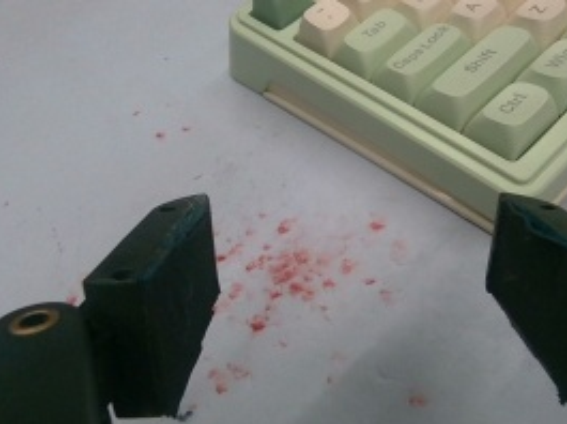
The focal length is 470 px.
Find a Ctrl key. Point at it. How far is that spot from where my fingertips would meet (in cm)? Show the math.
Where the fingertips would meet: pixel (350, 237), depth: about 10.8 cm
Ctrl key: pixel (520, 112), depth: about 13.0 cm
Ahead = object depth - fingertip depth = 13.0 - 10.8 = 2.2 cm
Right of the fingertips: about 4.9 cm
Down from the fingertips: about -3.6 cm
Distance = sqrt(ahead^2 + right^2 + down^2) = sqrt(2.2^2 + 4.9^2 + (-3.6)^2) = 6.5 cm
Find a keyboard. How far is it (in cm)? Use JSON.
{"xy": [482, 93], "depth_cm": 13.8}
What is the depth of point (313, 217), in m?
0.16
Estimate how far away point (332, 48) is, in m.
0.16
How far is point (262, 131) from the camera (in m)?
0.19
